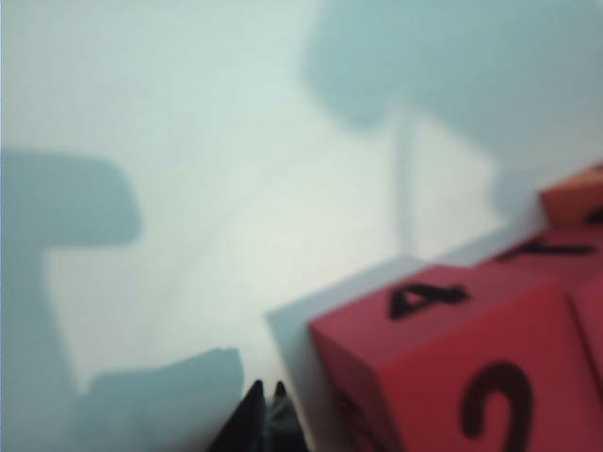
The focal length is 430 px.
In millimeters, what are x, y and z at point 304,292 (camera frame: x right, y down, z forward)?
(-2, 21, 135)

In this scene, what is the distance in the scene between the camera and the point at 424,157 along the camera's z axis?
149 mm

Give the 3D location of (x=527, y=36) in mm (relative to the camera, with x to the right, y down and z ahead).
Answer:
(83, -73, 163)

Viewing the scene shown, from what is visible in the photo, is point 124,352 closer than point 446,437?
No

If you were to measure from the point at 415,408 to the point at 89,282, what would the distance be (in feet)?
0.298

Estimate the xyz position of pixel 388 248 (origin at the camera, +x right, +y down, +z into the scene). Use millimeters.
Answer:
(27, 7, 144)

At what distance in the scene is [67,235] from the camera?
118 mm

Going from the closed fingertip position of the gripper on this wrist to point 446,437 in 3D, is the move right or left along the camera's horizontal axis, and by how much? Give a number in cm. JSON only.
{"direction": "right", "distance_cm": 3.8}

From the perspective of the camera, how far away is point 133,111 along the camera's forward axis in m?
0.123

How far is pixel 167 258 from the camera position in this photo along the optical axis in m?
0.125

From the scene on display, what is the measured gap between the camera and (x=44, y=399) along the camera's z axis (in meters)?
0.115

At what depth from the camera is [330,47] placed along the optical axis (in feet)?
0.461

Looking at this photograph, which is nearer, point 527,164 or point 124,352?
point 124,352

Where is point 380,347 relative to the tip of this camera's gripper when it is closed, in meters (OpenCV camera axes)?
(0.025, -0.010, 0.002)

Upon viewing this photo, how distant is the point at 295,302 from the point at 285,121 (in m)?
0.057

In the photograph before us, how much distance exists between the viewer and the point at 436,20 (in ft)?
0.499

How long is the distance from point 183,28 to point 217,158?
3.9 cm

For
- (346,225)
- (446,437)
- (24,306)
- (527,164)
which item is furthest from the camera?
(527,164)

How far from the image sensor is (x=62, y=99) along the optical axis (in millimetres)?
118

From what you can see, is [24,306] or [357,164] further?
[357,164]

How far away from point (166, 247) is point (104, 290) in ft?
0.066

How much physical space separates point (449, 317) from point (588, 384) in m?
0.038

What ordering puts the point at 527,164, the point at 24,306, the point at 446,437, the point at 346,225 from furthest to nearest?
the point at 527,164 > the point at 346,225 > the point at 24,306 > the point at 446,437

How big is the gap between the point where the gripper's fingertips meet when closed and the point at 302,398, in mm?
44

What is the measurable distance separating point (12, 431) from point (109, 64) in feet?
0.339

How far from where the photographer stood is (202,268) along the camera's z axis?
0.418 feet

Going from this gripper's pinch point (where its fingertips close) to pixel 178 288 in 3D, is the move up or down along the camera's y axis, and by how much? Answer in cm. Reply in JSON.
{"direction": "up", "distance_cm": 2.0}
